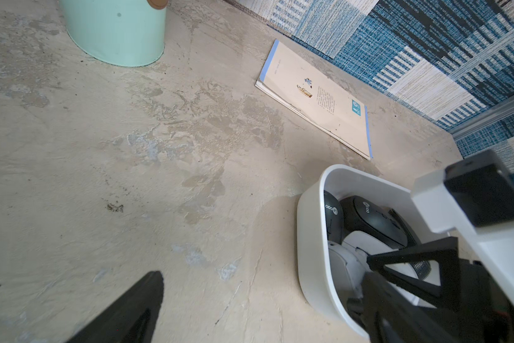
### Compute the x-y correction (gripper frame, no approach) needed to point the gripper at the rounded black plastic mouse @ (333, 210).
You'd move 86 millimeters right and 80 millimeters down.

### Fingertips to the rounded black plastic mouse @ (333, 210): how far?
It's 190 millimeters.

